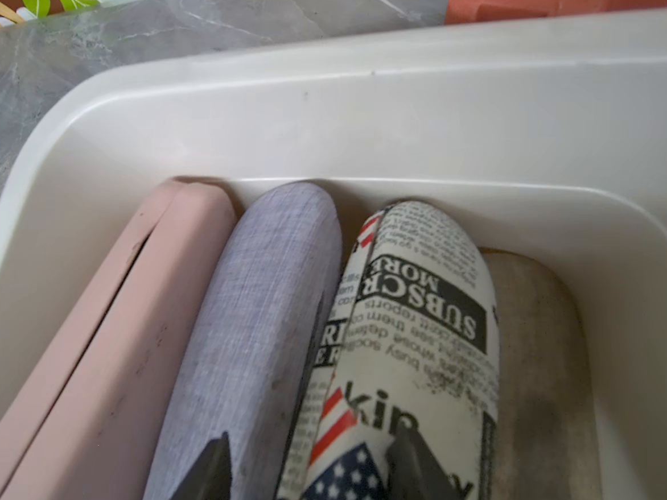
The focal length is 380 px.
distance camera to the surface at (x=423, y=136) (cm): 11.9
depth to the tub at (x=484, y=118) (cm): 10.9
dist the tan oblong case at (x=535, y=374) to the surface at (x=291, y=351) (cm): 9.9
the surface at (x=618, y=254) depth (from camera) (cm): 14.3
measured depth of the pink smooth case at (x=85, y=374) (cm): 11.5
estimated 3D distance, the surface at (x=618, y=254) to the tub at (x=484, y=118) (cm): 7.5
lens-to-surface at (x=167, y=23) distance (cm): 38.8
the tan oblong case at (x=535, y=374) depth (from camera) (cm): 15.7
